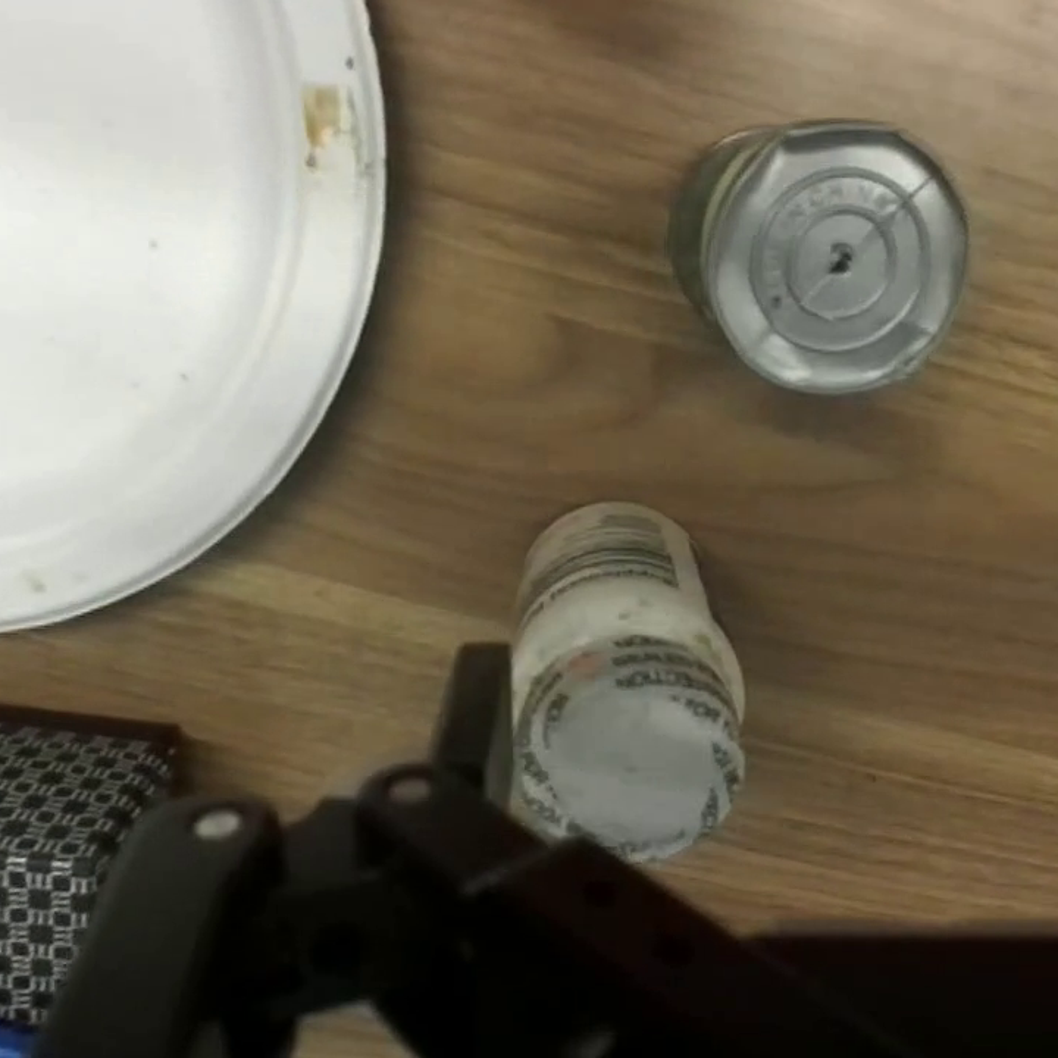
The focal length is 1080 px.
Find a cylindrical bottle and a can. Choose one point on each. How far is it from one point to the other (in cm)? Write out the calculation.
Cylindrical bottle: pixel (625, 663), depth ≈ 18.3 cm
Can: pixel (820, 215), depth ≈ 17.6 cm
Difference in the image plane ≈ 8.1 cm
Depth difference = 18.3 - 17.6 = 0.7 cm
Distance = sqrt(difference in the image plane^2 + depth difference^2) = sqrt(8.1^2 + 0.7^2) = 8.1 cm
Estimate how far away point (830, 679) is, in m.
0.276
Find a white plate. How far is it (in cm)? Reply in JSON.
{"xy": [24, 203], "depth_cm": 23.1}
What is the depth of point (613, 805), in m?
0.187
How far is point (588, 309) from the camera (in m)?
0.243
